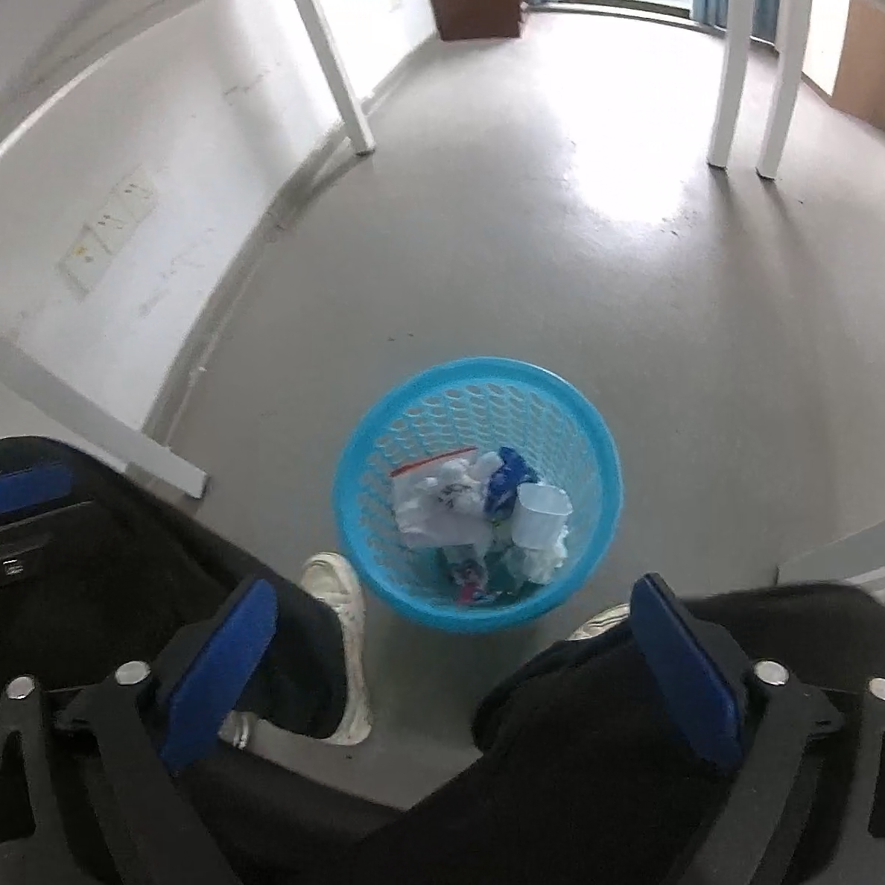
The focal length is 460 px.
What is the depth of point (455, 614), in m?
0.378
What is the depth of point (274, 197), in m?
1.017
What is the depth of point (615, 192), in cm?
92.0
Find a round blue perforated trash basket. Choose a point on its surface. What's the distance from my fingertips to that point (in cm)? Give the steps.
Where the fingertips would meet: at (456, 581), depth ≈ 12.9 cm
Round blue perforated trash basket: at (486, 401), depth ≈ 52.1 cm
Forward = object depth − fingertip depth = 52.1 − 12.9 = 39.2 cm
Right of the fingertips ≈ 3.7 cm
Down from the fingertips ≈ -9.7 cm
Total distance = √(forward² + right² + down²) = √(39.2² + 3.7² + (-9.7)²) = 40.6 cm
